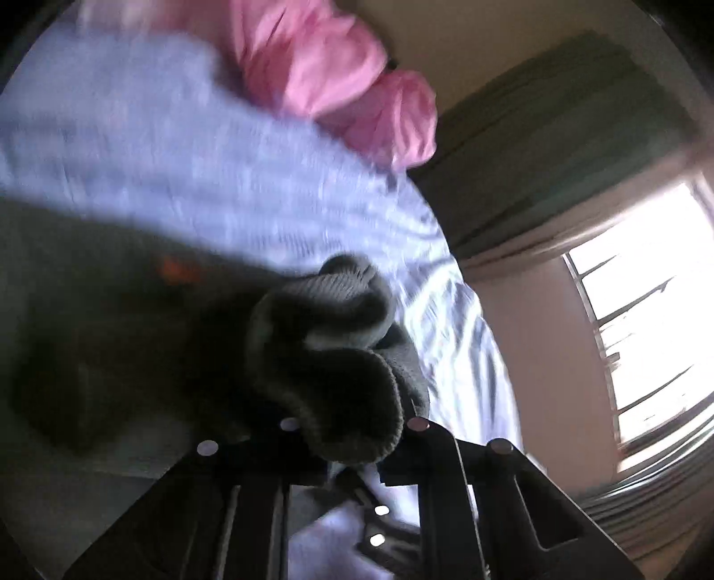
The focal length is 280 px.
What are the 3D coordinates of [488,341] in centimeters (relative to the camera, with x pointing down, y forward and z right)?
(8.8, 56.6, 30.8)

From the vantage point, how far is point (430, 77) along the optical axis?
53.15 inches

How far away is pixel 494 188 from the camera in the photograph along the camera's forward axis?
1.325 meters

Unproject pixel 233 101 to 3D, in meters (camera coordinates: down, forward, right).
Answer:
(-0.259, 0.255, -0.153)

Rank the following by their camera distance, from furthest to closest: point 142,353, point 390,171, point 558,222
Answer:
point 558,222
point 390,171
point 142,353

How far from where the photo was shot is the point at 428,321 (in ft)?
1.456

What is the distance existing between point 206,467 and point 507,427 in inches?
24.04

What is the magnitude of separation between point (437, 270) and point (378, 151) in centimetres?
30.1

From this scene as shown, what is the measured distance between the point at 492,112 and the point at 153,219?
77.08 inches

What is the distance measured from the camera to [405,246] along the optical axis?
0.480 metres

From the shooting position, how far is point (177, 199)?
18.6 cm

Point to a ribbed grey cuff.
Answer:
[330,353]

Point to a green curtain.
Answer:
(558, 147)

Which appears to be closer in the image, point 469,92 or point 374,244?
point 374,244

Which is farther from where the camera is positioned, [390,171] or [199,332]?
[390,171]

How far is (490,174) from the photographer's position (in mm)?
1344

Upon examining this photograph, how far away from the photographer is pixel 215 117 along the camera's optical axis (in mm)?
211

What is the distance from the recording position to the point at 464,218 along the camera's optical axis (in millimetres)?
1459

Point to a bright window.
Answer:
[647,304]

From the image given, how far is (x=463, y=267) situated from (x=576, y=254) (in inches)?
28.01
